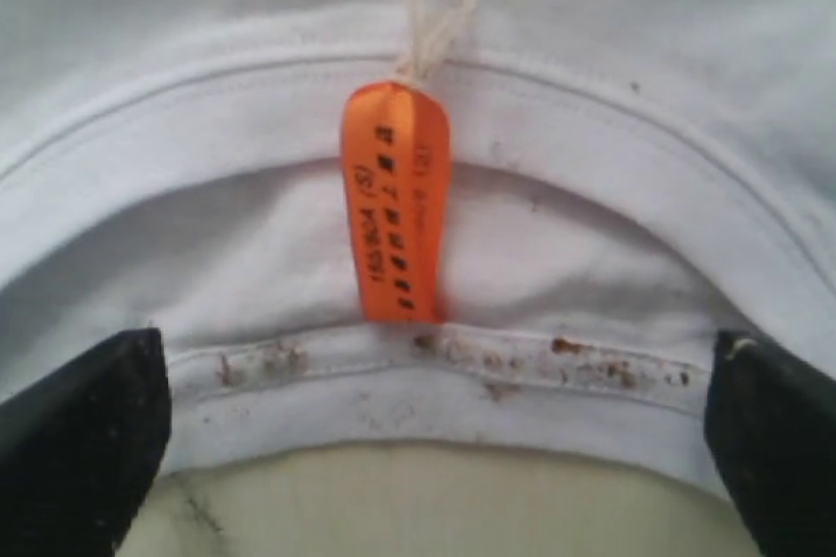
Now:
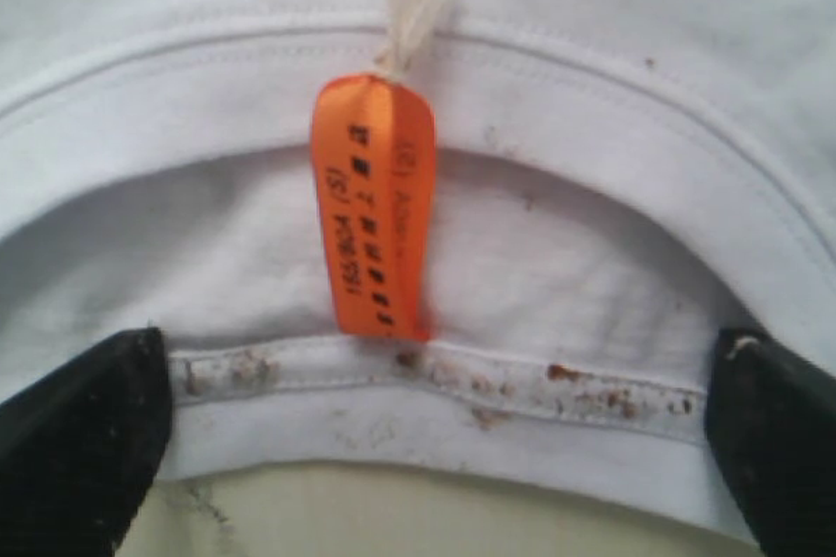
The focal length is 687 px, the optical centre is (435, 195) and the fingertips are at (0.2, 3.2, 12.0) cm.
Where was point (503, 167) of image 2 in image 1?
[507, 177]
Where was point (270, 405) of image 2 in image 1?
[300, 391]
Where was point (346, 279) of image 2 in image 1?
[371, 267]
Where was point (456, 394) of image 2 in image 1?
[470, 371]
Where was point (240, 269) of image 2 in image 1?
[271, 270]
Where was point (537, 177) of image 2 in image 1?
[536, 185]
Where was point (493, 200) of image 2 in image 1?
[500, 205]
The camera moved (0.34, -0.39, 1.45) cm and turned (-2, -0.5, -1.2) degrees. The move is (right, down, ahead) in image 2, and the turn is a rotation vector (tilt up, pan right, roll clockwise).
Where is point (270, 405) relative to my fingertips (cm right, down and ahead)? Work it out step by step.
Same point in image 1: (300, 391)
Lens distortion: small
Corrected for the turn = (300, 391) rotated by (2, 0.5, 1.2) degrees = (304, 362)
Shift in y = 362 − 405 = -43 px
Pixels from centre = 362 − 195 = 167 px
Depth = (focal length × move down − pixels from centre × move ahead) ÷ shift = (687 × (-0.39) − 167 × 1.45) ÷ (-43) = (-267.93 − 242.15) ÷ (-43) = -510.08 ÷ (-43) = 11.9 cm
Right of the camera = (x − centre x) × depth ÷ focal length = (270 − 435) × 11.9 ÷ 687 = -2.9 cm
Down from the camera = (y − centre y) × depth ÷ focal length = (405 − 195) × 11.9 ÷ 687 = 3.6 cm
Offset = (right, down, depth) − fingertips = (-2.9, 3.6, 11.9) − (0.2, 3.2, 12.0) = (-3.1, 0.4, -0.1) cm
Would closing now pinch that exact spot? maybe
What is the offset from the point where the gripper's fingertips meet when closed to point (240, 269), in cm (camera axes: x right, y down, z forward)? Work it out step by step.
Same point in image 1: (271, 270)
Lens distortion: small
Corrected for the turn = (271, 270) rotated by (2, 0.5, 1.2) degrees = (277, 242)
Shift in x = 277 − 240 = 37 px
Pixels from centre = 277 − 435 = -158 px
Depth = (focal length × move right − pixels from centre × move ahead) ÷ shift = (687 × 0.34 − (-158) × 1.45) ÷ 37 = (233.58 − (-229.1)) ÷ 37 = 462.68 ÷ 37 = 12.5 cm
Right of the camera = (x − centre x) × depth ÷ focal length = (240 − 435) × 12.5 ÷ 687 = -3.5 cm
Down from the camera = (y − centre y) × depth ÷ focal length = (269 − 195) × 12.5 ÷ 687 = 1.3 cm
Offset = (right, down, depth) − fingertips = (-3.5, 1.3, 12.5) − (0.2, 3.2, 12.0) = (-3.7, -1.9, 0.5) cm
Would closing now pinch that exact spot? maybe
